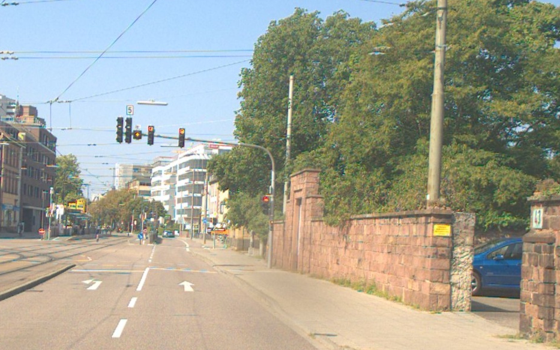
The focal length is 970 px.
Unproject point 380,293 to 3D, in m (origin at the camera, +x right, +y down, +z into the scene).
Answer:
(2.45, 2.76, 23.95)

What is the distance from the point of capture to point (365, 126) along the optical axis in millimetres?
44328

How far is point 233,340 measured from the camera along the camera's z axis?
14315 mm

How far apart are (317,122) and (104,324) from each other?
3750cm

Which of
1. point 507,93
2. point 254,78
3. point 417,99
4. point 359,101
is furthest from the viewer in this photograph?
point 254,78

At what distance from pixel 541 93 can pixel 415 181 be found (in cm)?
1583

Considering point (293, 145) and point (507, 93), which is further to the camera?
point (293, 145)

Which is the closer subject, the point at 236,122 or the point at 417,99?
the point at 417,99

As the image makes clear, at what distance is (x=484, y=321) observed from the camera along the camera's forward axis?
60.1 ft

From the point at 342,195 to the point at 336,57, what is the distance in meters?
25.3

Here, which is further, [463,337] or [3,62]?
[3,62]

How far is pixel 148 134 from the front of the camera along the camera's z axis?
142ft

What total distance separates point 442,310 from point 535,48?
26953 mm

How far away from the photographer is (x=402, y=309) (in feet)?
65.8

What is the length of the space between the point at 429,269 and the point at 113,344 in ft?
28.0

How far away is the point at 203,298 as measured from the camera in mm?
23207

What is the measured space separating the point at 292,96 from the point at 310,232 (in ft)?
62.8

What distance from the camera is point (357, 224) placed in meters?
27.7

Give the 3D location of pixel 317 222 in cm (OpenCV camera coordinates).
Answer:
(130, 162, 3490)

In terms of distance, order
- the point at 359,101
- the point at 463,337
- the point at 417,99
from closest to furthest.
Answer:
the point at 463,337
the point at 417,99
the point at 359,101

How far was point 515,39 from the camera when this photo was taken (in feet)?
152

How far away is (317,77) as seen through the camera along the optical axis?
5458cm

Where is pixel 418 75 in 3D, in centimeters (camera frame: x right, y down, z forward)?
(558, -382, 4052)
